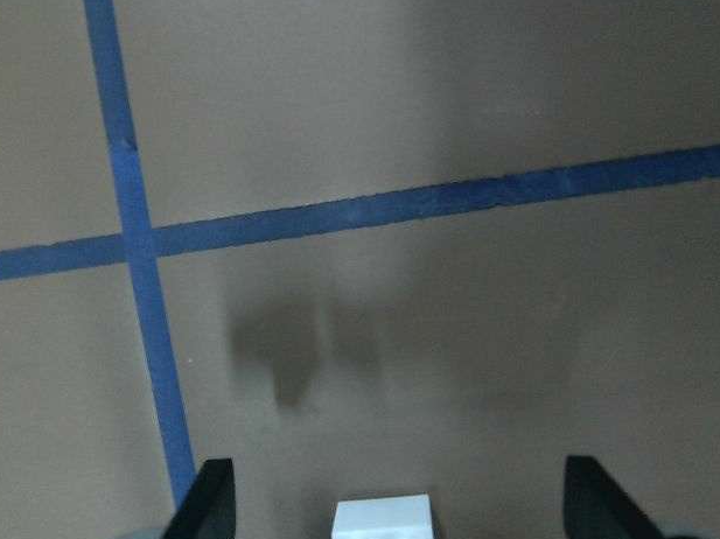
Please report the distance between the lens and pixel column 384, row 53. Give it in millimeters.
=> About 173 millimetres.
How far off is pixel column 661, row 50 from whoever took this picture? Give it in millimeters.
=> About 167 millimetres.
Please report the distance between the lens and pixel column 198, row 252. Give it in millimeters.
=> About 185 millimetres.
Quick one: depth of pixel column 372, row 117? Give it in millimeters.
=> About 175 millimetres.
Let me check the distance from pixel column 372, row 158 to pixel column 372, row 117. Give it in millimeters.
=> About 13 millimetres.
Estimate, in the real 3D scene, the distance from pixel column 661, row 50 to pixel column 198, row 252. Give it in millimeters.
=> About 162 millimetres.
